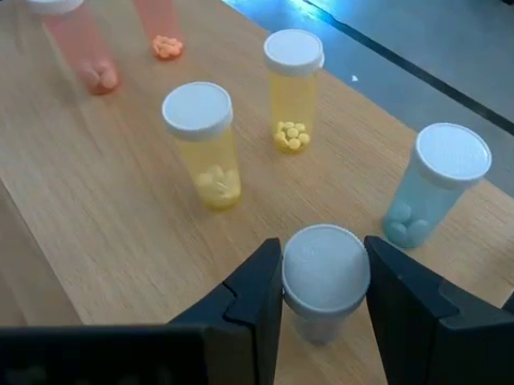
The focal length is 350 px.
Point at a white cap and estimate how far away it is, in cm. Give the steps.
Pixel: (197, 103)
Edge pixels: (162, 111), (232, 111)
Size in pixels = 232 - 162 = 70 px
True size ≈ 2.6 cm
Distance from the camera = focal length × true size / size in pixels = 350 × 2.6 / 70 = 13.0 cm
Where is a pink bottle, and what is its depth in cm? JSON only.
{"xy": [95, 60], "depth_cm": 20.8}
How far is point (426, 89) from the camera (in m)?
1.738
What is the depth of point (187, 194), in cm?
18.4
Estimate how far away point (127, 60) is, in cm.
24.2
